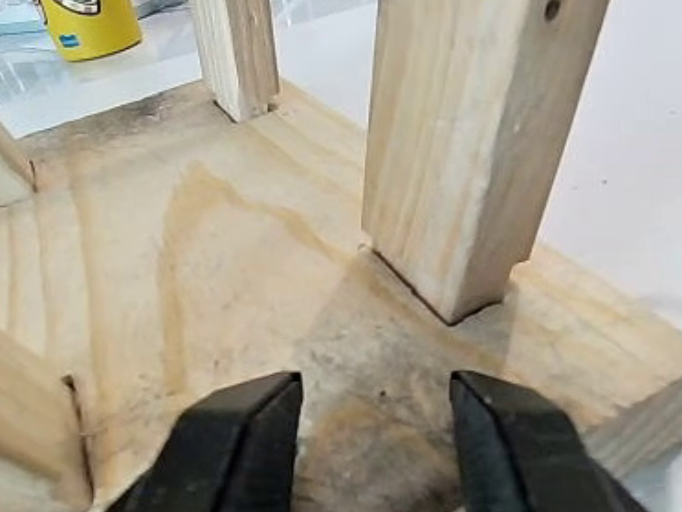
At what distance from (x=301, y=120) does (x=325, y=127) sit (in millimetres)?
14

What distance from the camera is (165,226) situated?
7.15 inches

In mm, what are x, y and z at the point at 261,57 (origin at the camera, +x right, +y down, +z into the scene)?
(-32, -80, 247)

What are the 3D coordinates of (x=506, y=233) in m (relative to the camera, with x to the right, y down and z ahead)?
(0.034, -0.004, 0.114)

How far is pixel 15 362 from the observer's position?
0.11 m

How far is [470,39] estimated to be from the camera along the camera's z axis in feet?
0.33

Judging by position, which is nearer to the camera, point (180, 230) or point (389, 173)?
point (389, 173)

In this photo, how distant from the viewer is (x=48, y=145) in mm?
254

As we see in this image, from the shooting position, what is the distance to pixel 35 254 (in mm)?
182

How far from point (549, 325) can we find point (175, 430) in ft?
0.26

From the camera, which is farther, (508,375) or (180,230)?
(180,230)

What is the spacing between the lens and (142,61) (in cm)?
42.1

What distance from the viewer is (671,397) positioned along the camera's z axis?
0.10 metres

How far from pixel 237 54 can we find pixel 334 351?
162mm

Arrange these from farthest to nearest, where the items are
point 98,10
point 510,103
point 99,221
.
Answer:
point 98,10 > point 99,221 > point 510,103

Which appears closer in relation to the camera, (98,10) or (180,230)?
(180,230)

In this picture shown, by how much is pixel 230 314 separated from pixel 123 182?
100 mm

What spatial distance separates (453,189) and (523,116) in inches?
0.72

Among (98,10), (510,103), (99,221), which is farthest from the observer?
(98,10)

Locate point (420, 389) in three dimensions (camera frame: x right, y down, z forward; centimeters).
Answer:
(1.6, 2.6, 10.6)

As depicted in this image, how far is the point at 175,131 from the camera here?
0.25 metres

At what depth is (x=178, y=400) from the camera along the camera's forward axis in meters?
0.12

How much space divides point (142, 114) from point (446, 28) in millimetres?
201
